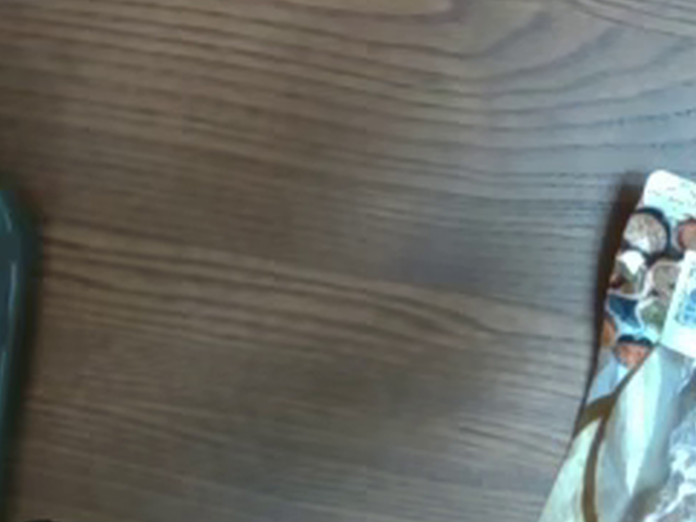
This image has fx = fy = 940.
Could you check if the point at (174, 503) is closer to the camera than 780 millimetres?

yes

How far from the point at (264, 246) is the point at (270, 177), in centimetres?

2.9 centimetres

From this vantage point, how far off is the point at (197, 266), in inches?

16.0 inches

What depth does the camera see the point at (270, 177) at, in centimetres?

40.1 centimetres

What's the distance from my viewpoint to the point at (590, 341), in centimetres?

38.5 centimetres

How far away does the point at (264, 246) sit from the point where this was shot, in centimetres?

40.3 centimetres

